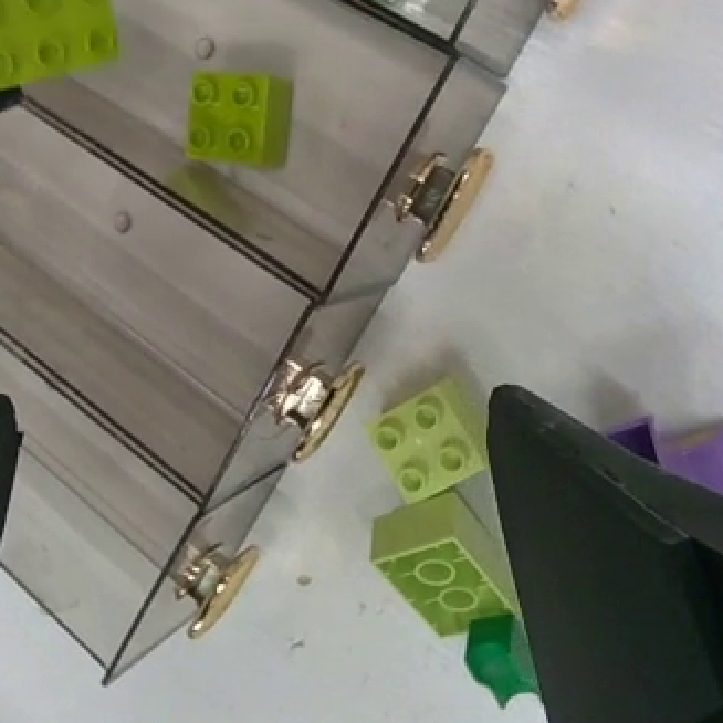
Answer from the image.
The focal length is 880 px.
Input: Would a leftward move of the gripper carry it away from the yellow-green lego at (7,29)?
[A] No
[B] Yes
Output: A
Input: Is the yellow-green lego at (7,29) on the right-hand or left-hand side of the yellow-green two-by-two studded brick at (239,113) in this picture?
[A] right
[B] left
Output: B
